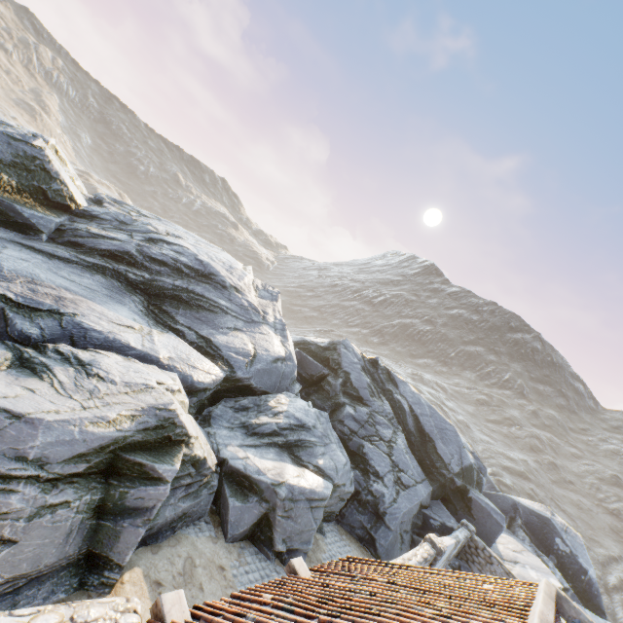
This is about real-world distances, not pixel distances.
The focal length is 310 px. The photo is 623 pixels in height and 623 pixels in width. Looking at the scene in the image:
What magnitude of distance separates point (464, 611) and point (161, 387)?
26.5 ft

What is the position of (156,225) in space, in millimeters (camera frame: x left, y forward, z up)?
(9494, 19047, 5268)

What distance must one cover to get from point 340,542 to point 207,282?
46.1 ft

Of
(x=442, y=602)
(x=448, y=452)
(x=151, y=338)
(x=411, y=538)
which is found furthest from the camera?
(x=448, y=452)

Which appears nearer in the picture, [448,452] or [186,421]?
[186,421]

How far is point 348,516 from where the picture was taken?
1498cm

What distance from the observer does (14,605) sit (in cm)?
559

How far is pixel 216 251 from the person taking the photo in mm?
20766

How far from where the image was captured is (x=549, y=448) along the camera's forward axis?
187 feet

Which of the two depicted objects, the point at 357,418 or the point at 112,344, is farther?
the point at 357,418

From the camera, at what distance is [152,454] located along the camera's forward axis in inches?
297

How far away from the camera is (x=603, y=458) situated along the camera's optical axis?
6194cm

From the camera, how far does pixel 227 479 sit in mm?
10852

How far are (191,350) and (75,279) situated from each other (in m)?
5.26

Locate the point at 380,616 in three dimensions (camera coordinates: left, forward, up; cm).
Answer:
(-98, 445, -436)

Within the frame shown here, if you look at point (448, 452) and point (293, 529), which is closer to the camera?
point (293, 529)

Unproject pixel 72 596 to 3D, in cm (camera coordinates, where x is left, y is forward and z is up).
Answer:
(491, 641, -586)

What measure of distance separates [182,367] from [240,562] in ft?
21.3

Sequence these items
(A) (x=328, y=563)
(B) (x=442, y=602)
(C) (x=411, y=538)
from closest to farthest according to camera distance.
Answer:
(B) (x=442, y=602), (A) (x=328, y=563), (C) (x=411, y=538)

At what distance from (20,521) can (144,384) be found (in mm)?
3603

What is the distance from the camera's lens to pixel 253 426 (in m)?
13.2

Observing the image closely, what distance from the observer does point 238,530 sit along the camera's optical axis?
10.1 meters

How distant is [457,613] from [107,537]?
698cm
